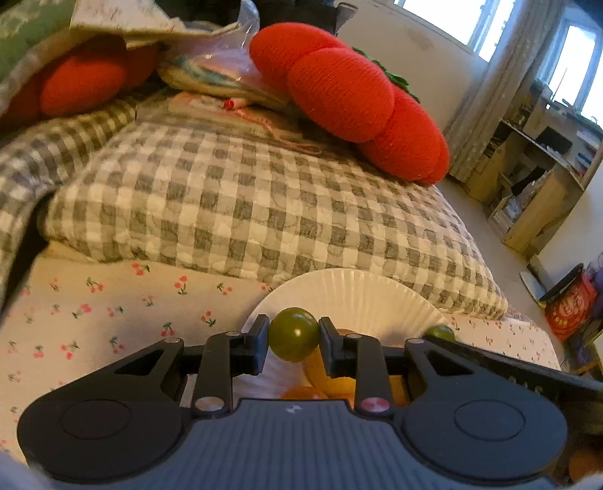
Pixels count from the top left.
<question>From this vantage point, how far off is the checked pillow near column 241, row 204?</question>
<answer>~0.240 metres</answer>
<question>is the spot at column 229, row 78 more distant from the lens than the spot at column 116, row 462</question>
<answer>yes</answer>
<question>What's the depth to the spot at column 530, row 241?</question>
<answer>~1.468 metres</answer>
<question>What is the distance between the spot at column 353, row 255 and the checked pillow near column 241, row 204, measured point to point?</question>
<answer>~0.116 metres</answer>
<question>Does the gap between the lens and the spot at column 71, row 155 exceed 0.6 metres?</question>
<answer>no</answer>
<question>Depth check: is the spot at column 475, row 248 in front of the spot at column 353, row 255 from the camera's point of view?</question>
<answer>no</answer>
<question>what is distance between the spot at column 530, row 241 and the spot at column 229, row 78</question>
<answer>~2.121 metres</answer>
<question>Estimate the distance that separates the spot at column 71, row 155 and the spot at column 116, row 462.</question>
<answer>~0.349 metres</answer>
